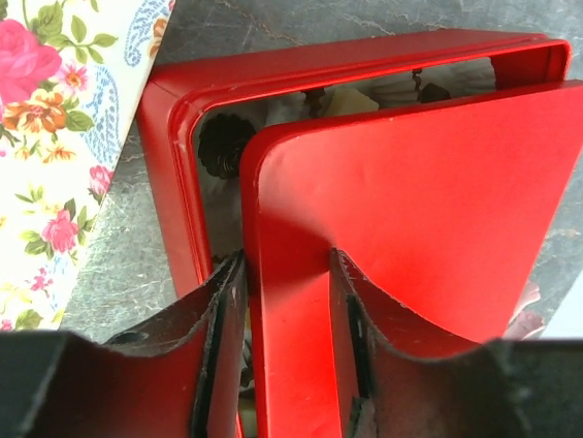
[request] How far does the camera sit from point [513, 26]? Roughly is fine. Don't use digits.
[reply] Two hundred sixty-two millimetres
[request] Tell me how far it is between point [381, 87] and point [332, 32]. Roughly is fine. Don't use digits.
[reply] Thirty-six millimetres
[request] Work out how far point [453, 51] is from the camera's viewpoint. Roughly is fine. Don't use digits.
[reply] One hundred seventy-two millimetres
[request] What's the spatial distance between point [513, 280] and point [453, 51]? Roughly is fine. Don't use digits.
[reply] One hundred forty-eight millimetres
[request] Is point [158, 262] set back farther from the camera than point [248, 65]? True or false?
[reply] True
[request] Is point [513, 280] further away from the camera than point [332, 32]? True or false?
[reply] True
